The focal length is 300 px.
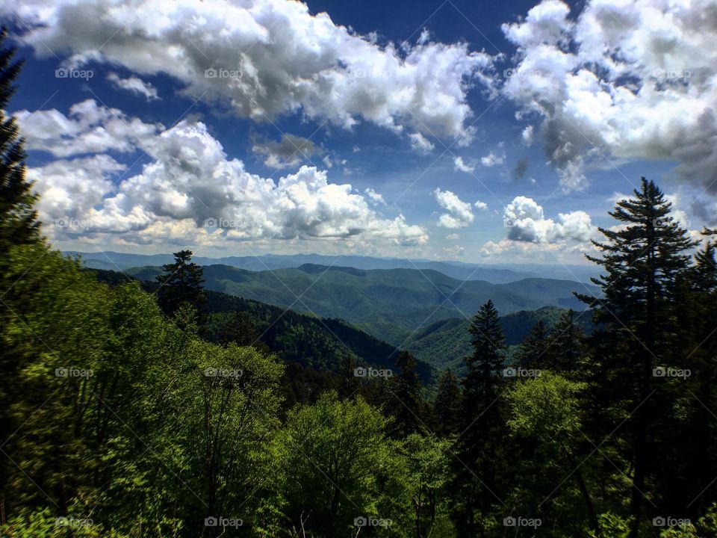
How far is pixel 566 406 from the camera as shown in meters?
22.3

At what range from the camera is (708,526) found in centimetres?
1069

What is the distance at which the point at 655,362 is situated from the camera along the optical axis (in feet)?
53.7

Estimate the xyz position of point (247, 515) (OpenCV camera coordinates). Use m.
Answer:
(-7.45, 16.54, 20.16)

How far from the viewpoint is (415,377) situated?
37781mm

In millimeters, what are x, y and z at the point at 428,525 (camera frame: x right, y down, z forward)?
(6537, 24016, 28078)

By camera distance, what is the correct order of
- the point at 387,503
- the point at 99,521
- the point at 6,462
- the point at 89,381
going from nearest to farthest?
the point at 6,462
the point at 99,521
the point at 89,381
the point at 387,503

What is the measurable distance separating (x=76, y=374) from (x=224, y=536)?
1410cm

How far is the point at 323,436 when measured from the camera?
997 inches

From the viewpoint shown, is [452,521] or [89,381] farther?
[452,521]

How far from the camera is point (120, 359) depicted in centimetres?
1973

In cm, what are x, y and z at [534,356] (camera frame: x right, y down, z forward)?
(2421, 1198, 4128)

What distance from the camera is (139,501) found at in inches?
669

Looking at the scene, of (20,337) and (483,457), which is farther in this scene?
(483,457)

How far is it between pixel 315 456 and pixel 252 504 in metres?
5.83

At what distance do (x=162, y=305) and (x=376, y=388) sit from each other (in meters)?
35.8

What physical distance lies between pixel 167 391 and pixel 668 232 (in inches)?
1311

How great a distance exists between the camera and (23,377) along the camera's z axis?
12.8m

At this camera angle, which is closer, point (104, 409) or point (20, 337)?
point (20, 337)

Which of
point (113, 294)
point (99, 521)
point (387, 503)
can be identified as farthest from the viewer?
point (387, 503)

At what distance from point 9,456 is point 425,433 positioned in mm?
36768

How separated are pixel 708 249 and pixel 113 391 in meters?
41.0

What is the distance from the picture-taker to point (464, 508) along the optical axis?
29.2 meters
